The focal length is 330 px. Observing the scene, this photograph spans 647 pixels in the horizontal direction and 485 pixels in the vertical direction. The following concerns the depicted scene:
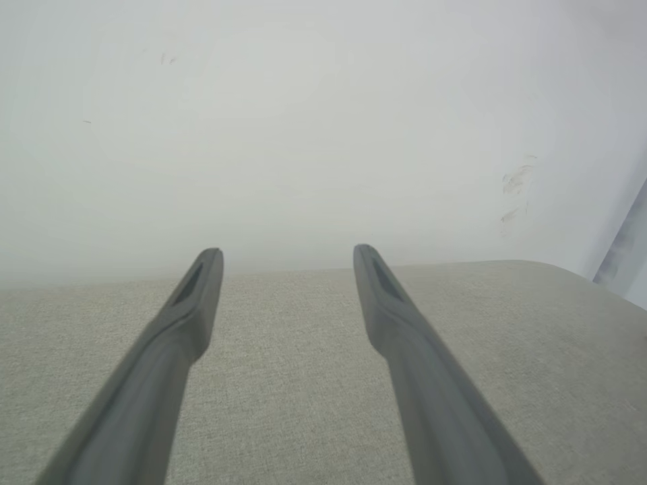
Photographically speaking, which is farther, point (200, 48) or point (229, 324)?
point (200, 48)

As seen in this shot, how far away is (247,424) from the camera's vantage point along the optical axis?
0.23m

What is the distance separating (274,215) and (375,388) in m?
0.37

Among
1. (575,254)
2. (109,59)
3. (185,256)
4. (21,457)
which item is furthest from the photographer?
(575,254)

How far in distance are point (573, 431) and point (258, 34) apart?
56.6cm

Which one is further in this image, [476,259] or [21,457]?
[476,259]

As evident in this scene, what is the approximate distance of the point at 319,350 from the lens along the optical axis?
1.009 ft

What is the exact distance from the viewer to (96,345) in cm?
27.4

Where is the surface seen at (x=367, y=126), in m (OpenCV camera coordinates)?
(0.078, -0.205, 0.577)

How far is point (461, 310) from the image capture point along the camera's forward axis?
0.41 m

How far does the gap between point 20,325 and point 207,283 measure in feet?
1.06

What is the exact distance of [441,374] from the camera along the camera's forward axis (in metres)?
0.07

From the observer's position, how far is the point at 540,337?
1.253 ft

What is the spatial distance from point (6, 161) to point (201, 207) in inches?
10.42

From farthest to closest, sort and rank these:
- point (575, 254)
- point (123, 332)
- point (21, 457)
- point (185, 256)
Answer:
1. point (575, 254)
2. point (185, 256)
3. point (123, 332)
4. point (21, 457)

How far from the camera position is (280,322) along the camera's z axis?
0.34 m

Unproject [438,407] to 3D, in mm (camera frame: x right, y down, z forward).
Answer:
(21, 30, 61)

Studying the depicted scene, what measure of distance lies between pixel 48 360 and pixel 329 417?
0.747ft

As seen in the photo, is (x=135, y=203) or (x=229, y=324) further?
(x=135, y=203)

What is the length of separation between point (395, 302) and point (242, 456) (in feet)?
0.63

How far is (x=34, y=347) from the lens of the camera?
0.26 meters

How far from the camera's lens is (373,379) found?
0.28 metres

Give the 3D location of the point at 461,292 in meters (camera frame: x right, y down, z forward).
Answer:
(0.186, 0.066, 0.455)
